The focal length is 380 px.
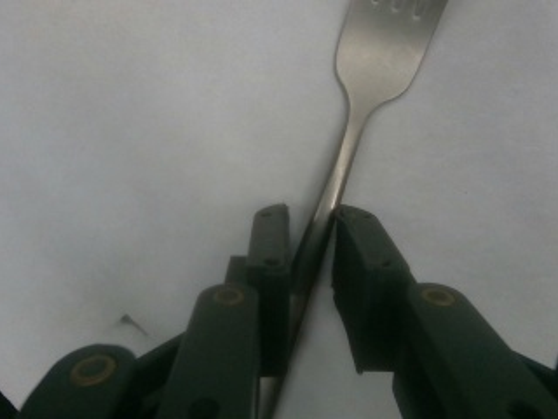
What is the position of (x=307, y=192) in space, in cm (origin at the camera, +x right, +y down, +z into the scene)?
(0.8, -0.5, 10.7)

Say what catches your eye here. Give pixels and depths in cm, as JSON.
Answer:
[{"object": "slim silver metal fork", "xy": [351, 149], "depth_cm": 10.6}]

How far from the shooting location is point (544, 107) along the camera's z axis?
105mm

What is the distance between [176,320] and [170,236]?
0.025 metres

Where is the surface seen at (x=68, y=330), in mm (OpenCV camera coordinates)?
(-63, 36, 113)

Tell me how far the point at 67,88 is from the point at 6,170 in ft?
0.099

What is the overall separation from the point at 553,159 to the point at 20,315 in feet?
0.532

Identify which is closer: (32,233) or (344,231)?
(344,231)

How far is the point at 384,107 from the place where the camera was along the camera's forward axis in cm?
10.6

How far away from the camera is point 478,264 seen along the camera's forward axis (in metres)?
0.109

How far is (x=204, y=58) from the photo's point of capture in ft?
0.348

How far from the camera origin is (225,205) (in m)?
0.109

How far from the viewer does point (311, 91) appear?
0.106m

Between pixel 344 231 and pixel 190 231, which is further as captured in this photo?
pixel 190 231

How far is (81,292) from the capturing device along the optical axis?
11.2 centimetres

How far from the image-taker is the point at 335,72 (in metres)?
0.105

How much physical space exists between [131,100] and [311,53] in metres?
0.052
